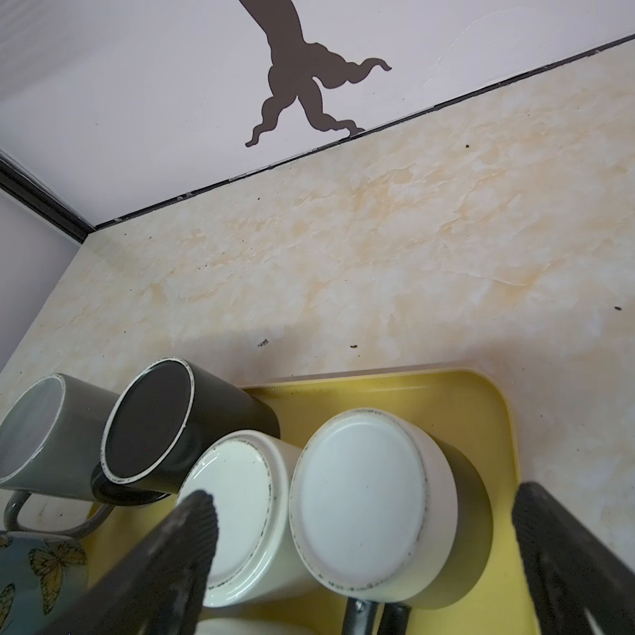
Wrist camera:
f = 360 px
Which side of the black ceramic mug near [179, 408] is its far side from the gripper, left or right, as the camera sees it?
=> Left.
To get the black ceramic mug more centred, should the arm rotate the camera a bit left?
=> Yes.
